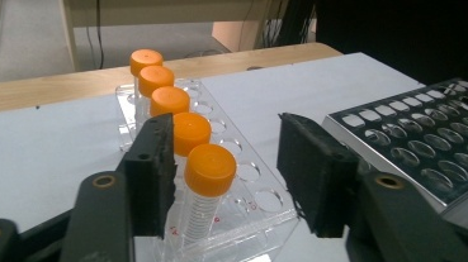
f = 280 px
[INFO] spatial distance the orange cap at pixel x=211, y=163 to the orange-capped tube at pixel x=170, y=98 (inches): 2
